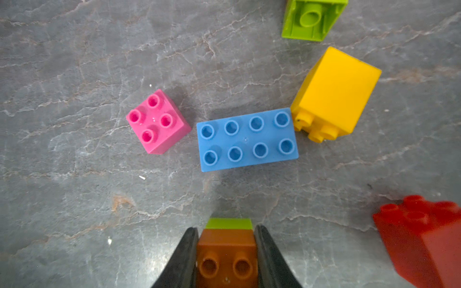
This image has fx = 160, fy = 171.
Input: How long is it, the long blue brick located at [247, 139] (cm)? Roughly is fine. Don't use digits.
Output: Six centimetres.
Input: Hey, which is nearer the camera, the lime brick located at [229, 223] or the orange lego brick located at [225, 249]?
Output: The orange lego brick.
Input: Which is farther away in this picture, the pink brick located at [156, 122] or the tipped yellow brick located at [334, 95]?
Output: The pink brick.
